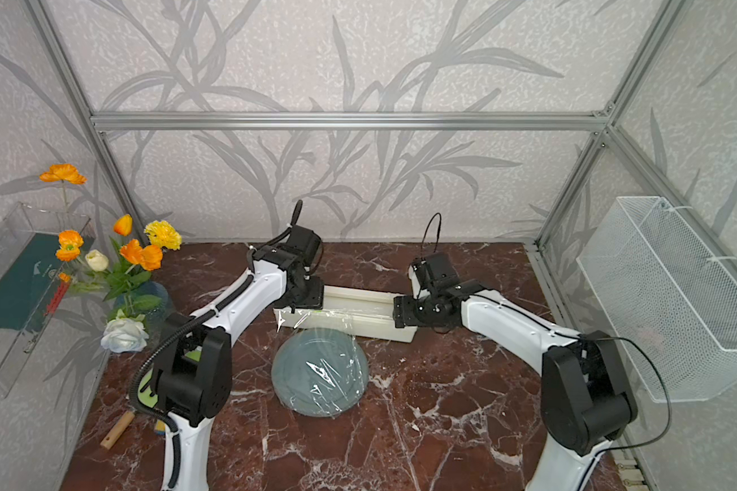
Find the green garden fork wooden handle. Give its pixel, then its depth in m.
(122, 422), 0.870 m
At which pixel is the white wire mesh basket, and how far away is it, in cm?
(698, 341), 61.7 cm
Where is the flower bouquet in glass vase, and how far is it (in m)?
(128, 281), 0.854 m
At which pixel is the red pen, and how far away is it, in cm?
(60, 294), 70.8 cm
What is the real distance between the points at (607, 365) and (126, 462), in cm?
86.1
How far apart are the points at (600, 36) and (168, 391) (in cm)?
104.3
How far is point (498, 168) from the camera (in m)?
1.095
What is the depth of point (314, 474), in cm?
82.2
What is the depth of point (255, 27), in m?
0.830
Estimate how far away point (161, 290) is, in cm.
97.8
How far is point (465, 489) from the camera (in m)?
0.808
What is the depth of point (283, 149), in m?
1.041
